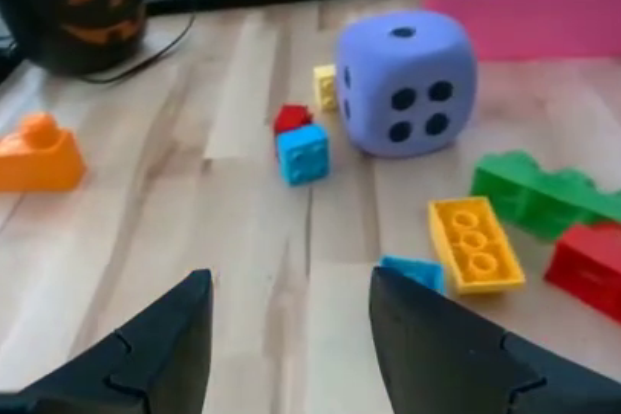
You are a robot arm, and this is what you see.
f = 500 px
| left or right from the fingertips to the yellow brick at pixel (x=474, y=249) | right |
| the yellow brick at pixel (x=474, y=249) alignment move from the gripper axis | 10.7 centimetres right; 5.6 centimetres down |
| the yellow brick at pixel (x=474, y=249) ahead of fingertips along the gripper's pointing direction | 13.6 centimetres |
